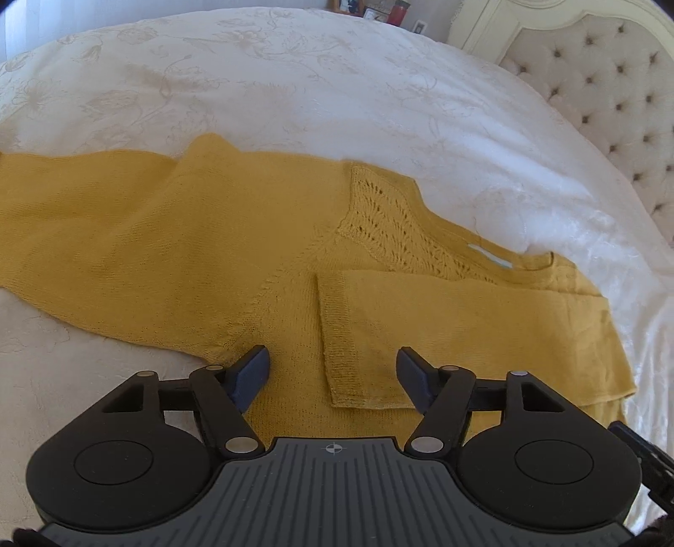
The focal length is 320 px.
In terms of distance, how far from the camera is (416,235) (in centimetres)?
22.7

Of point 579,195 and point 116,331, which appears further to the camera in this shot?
point 579,195

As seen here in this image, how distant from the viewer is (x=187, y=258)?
14.9 cm

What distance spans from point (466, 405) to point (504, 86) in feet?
3.13

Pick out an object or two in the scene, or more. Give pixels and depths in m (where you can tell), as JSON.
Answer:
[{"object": "white bedspread", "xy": [295, 84], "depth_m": 0.281}, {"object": "tufted cream headboard", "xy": [610, 84]}, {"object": "mustard yellow knit sweater", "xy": [235, 235], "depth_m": 0.166}]

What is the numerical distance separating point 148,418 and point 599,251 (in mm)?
554

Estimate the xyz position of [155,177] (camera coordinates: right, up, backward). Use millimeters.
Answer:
(-112, 66, -169)

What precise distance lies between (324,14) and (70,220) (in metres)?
0.58

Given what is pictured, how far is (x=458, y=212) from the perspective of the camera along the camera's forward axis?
0.26 m

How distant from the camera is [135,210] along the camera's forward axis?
15.4 centimetres

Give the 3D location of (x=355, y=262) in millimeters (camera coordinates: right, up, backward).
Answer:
(14, 11, -189)

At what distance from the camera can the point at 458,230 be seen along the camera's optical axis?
0.805ft

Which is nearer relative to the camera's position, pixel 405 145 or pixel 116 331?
pixel 116 331

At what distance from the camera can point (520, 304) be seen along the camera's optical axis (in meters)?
0.23

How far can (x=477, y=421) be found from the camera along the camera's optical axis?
15.2cm

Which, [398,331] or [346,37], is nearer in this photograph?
[398,331]

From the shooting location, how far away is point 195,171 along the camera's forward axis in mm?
167

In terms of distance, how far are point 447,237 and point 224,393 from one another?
0.21 metres
